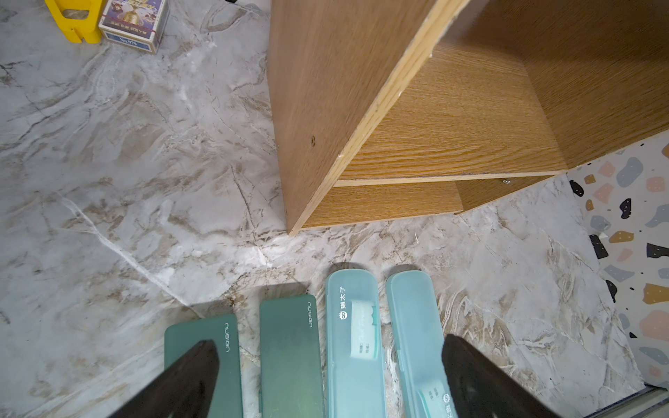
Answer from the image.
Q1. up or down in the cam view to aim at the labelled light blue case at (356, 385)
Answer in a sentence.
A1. For pointing at the labelled light blue case at (356, 385), the required shift in the wrist image is down.

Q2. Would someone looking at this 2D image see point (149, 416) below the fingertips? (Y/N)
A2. Y.

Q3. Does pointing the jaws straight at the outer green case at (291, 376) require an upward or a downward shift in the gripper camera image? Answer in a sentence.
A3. In this camera frame, the fingers aim at the outer green case at (291, 376) once they move down.

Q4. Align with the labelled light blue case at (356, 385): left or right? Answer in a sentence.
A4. With respect to the fingers, the labelled light blue case at (356, 385) is located on the right.

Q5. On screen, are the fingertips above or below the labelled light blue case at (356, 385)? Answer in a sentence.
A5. In the image, the fingertips are above the labelled light blue case at (356, 385).

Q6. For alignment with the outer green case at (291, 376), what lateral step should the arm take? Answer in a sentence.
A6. The left/right gap between the gripper fingers and the outer green case at (291, 376) measures 1.7 in to the left.

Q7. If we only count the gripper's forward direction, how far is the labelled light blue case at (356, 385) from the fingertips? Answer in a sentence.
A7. The fingertips would draw level with the labelled light blue case at (356, 385) after a forward move of 4.2 in.

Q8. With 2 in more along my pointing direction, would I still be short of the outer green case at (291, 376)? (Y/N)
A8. Y

